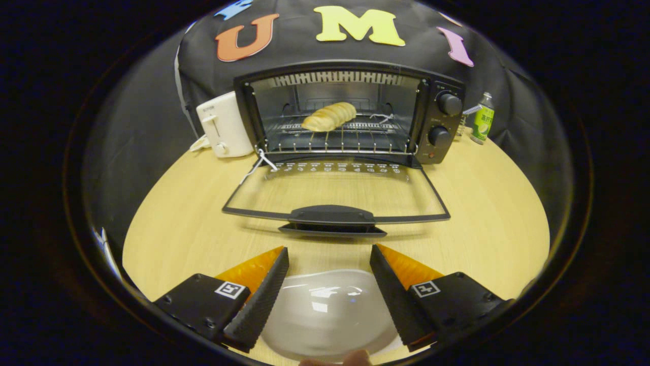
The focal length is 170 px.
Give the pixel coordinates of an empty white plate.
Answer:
(325, 310)

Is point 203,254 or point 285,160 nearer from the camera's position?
point 203,254

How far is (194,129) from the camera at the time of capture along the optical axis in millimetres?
604

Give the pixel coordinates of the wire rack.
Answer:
(337, 138)

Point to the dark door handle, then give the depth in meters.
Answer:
[332, 214], 0.149 meters

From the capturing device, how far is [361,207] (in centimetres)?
20.9

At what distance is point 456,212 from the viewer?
18.1cm

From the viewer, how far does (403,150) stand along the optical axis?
0.763 ft

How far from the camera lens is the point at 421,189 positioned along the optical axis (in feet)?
0.718

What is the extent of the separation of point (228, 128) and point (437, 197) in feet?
1.214

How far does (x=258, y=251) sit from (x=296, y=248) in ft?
0.161

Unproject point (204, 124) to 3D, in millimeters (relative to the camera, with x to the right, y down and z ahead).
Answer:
(-245, -148, 233)

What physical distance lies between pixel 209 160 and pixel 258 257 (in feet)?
1.282

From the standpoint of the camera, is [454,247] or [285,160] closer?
[454,247]

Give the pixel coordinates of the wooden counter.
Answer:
[177, 223]

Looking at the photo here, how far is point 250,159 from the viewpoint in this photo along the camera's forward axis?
325 millimetres

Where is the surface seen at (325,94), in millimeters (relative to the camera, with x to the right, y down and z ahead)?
(-9, -266, 343)

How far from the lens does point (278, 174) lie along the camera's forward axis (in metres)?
0.274

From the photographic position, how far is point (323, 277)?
14.5 cm

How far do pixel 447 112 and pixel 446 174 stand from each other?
13.0 centimetres

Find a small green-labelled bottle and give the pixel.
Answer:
(482, 119)

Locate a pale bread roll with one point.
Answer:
(329, 116)

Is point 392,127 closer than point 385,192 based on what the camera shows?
No
